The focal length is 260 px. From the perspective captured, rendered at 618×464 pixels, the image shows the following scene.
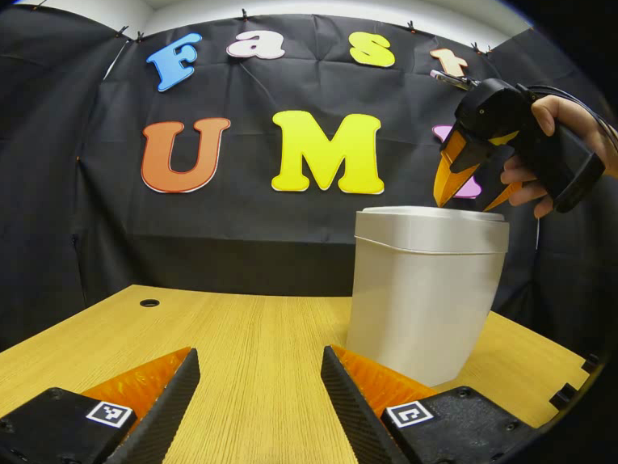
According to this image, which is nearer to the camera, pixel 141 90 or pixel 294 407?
pixel 294 407

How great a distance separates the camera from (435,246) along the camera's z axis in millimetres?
242

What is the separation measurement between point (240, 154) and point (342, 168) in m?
0.30

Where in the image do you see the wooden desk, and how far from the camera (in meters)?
(237, 337), 0.426 meters

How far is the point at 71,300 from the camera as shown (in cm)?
53.8

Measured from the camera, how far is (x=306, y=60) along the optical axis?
74.2 centimetres

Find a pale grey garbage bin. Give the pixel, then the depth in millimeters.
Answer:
(422, 296), 250 millimeters

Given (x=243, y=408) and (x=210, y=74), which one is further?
(x=210, y=74)

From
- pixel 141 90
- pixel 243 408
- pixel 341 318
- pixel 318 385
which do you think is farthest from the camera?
pixel 141 90

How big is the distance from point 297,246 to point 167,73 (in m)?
0.84

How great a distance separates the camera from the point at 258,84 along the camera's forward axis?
717 millimetres

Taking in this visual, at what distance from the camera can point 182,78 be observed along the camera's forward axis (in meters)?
0.68

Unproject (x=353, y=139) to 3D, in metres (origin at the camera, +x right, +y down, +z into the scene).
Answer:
(0.147, -0.326, 0.753)

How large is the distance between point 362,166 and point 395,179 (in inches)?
4.53

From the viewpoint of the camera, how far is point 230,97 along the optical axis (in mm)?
705

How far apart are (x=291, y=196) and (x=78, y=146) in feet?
2.54

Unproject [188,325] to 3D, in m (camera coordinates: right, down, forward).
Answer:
(-0.236, 0.212, 0.442)

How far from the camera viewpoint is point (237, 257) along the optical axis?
0.68 metres

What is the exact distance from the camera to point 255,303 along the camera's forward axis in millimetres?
610
